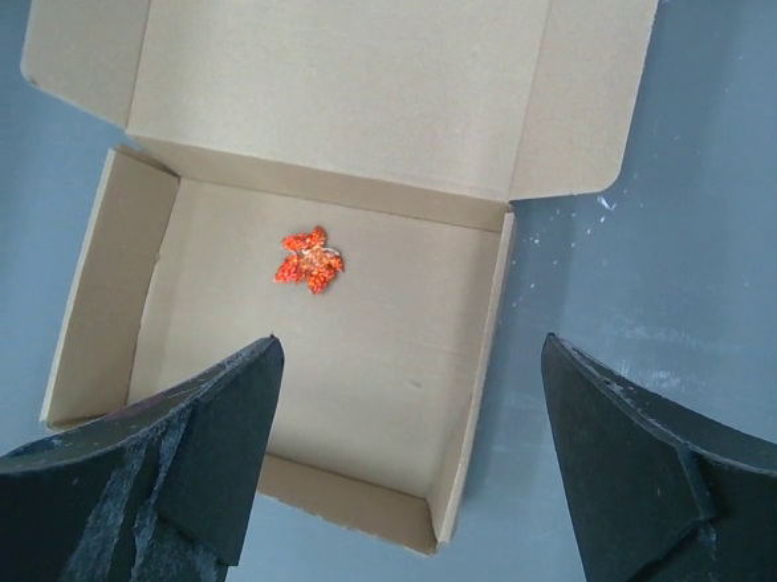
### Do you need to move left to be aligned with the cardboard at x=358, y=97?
yes

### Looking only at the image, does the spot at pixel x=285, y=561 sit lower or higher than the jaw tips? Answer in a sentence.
In the image, the spot at pixel x=285, y=561 appears lower than the jaw tips.

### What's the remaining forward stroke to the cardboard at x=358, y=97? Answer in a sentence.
To be level with the cardboard at x=358, y=97, the gripper must still advance 7.7 inches.

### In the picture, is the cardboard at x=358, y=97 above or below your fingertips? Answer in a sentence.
The cardboard at x=358, y=97 appears above the fingertips in the picture.

